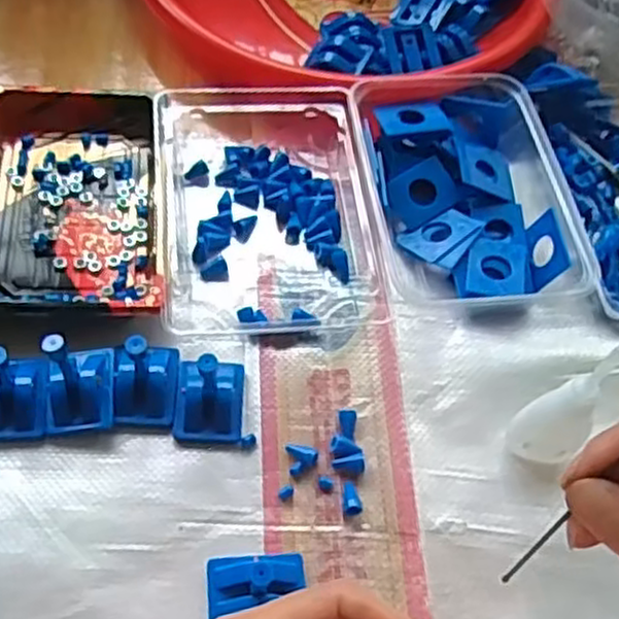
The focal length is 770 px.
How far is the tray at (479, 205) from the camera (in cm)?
45.3
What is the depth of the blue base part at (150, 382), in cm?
37.9
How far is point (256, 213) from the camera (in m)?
0.430
